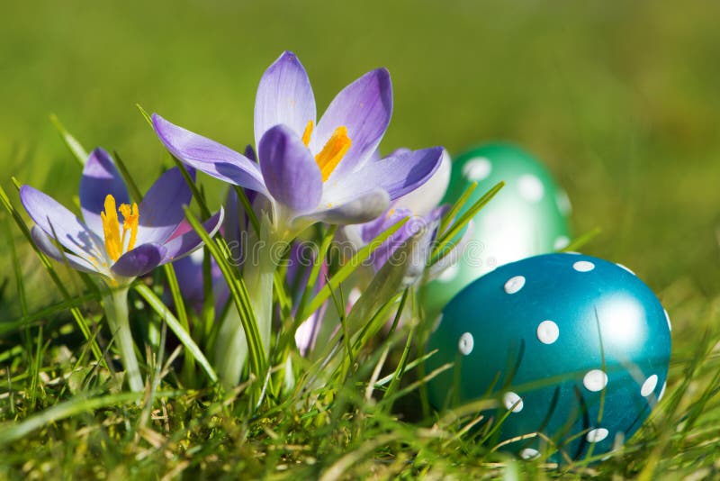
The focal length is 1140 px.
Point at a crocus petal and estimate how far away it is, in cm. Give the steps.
Position in the image: (209, 156)
Edges: (152, 123), (265, 190)
Apparent span = √((265 − 152)² + (190 − 123)²) = 131 px
True span ≈ 2.6 cm
Depth = focal length × true span ÷ apparent span = 1140 × 2.6 ÷ 131 = 22.6 cm
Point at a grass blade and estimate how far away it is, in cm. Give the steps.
Position in the image: (176, 329)
Edges: (139, 284), (217, 380)
Apparent span = √((217 − 139)² + (380 − 284)²) = 124 px
True span ≈ 2.7 cm
Depth = focal length × true span ÷ apparent span = 1140 × 2.7 ÷ 124 = 24.8 cm
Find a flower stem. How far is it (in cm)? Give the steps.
Position in the image: (258, 304)
Edges: (229, 387), (265, 216)
Apparent span = √((265 − 229)² + (387 − 216)²) = 175 px
True span ≈ 3.7 cm
Depth = focal length × true span ÷ apparent span = 1140 × 3.7 ÷ 175 = 24.1 cm
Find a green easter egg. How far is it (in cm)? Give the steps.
Position in the image: (501, 217)
Edges: (433, 316), (535, 159)
Apparent span = √((535 − 433)² + (316 − 159)²) = 187 px
True span ≈ 5.3 cm
Depth = focal length × true span ÷ apparent span = 1140 × 5.3 ÷ 187 = 32.3 cm
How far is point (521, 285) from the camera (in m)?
0.254
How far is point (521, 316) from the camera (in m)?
0.248
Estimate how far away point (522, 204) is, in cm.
32.1
